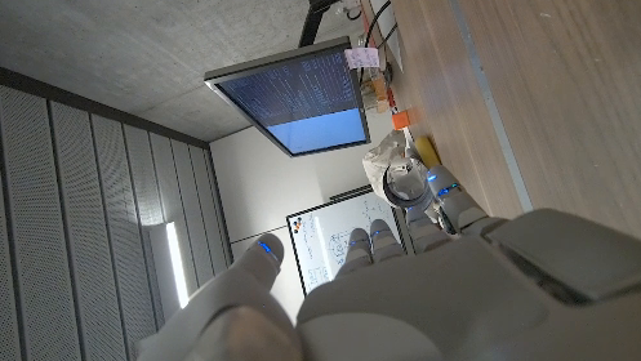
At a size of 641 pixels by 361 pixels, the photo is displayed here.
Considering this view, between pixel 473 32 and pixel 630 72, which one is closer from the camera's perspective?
pixel 630 72

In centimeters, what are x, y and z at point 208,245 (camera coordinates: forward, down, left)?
(227.0, 47.4, 87.9)

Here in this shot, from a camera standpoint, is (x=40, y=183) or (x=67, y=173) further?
(x=67, y=173)

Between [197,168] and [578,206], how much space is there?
2.574 metres

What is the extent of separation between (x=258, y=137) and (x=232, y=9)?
1319mm

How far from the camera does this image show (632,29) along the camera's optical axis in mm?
113

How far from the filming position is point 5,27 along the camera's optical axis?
1.165 metres

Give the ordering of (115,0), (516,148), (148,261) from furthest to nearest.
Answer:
1. (148,261)
2. (115,0)
3. (516,148)

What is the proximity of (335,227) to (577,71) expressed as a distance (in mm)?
1911

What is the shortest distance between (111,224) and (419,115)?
1.662 m

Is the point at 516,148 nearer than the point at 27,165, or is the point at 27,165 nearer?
the point at 516,148

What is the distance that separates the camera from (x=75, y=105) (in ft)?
5.227

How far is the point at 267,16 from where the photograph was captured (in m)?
1.449

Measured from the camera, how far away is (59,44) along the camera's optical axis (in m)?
1.296

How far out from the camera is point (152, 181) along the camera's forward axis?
1.946 meters

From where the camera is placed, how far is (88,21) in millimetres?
1225

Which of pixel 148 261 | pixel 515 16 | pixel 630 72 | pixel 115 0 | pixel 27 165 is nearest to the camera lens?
pixel 630 72

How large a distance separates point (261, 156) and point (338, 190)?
2.488 ft

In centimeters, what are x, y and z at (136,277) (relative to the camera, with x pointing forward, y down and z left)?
(161.9, 50.2, 102.6)

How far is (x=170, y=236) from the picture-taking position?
1781mm

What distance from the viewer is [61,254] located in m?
1.309

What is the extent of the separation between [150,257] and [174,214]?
35.7 cm

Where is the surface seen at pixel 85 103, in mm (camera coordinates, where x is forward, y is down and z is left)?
(1656, -394, 1316)
